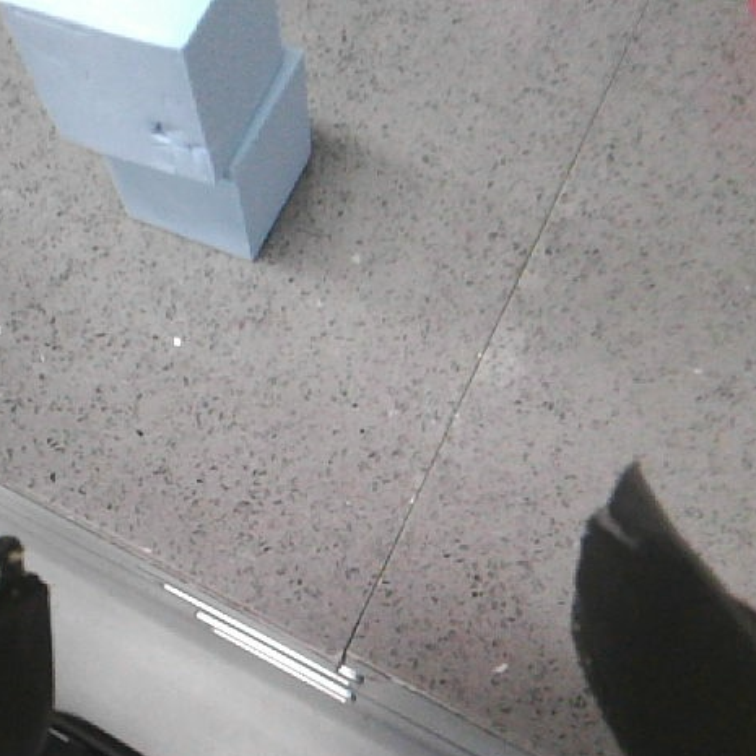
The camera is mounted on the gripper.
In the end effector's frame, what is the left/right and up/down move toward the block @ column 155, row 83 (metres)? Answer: 0.043 m to the left, 0.067 m up
